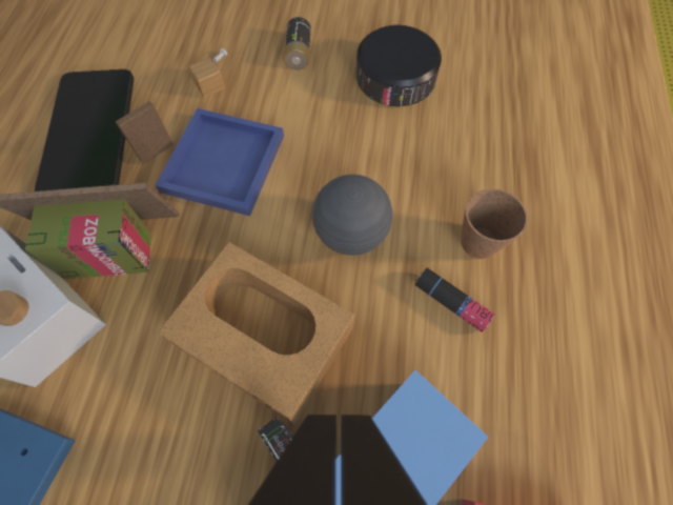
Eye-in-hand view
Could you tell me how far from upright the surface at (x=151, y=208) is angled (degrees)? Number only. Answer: 15
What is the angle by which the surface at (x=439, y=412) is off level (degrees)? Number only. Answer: 0
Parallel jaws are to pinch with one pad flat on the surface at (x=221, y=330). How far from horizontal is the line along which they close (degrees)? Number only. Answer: 90
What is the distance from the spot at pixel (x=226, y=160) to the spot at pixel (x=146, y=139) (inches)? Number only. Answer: 2.9
